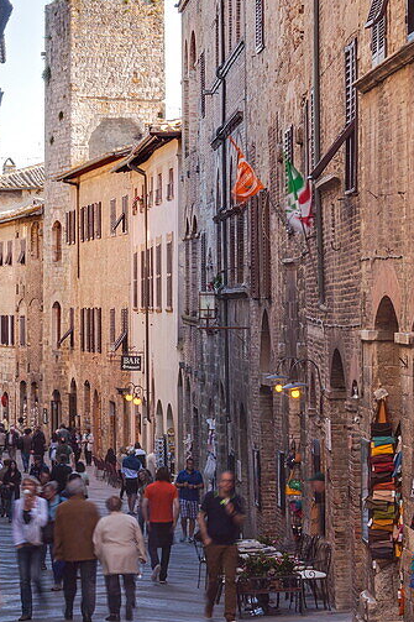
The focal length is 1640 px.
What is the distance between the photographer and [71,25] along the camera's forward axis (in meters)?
61.0

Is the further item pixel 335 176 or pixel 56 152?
pixel 56 152

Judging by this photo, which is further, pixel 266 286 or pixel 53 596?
pixel 266 286

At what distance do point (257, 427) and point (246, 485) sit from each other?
8.66 ft

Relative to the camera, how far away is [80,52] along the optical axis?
6119 centimetres

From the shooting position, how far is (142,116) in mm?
62565

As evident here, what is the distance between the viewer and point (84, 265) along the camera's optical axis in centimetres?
6037

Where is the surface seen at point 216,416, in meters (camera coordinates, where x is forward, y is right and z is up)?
(33.84, 0.20, -2.14)

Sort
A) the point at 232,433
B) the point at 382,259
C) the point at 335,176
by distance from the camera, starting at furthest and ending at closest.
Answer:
the point at 232,433 → the point at 335,176 → the point at 382,259

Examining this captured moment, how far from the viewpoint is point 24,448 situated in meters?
43.7

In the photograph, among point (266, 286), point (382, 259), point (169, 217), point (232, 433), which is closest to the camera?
point (382, 259)

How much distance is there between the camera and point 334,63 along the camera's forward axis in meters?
19.1

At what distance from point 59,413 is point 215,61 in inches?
1221

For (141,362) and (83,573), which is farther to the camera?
(141,362)

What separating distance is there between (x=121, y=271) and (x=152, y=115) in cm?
1083

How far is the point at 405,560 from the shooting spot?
1432 cm

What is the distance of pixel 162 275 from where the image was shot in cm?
4541

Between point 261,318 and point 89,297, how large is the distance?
108 feet

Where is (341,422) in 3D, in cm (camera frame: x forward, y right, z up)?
(1890, 152, -125)

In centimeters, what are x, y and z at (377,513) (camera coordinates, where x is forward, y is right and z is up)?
(1537, 156, -185)

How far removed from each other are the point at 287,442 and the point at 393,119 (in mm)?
10166

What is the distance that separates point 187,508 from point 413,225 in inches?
644

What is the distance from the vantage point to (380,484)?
15394 mm
